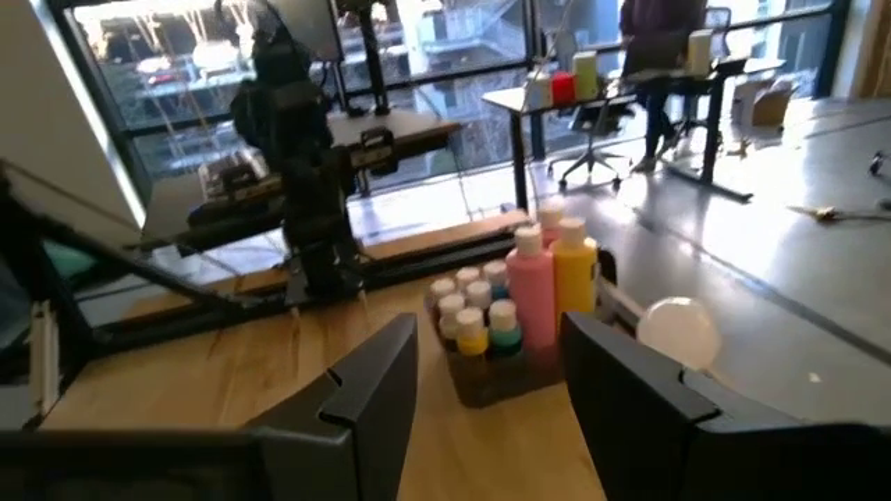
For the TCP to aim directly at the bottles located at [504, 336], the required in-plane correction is 4.0 cm to the right and 18.9 cm down.
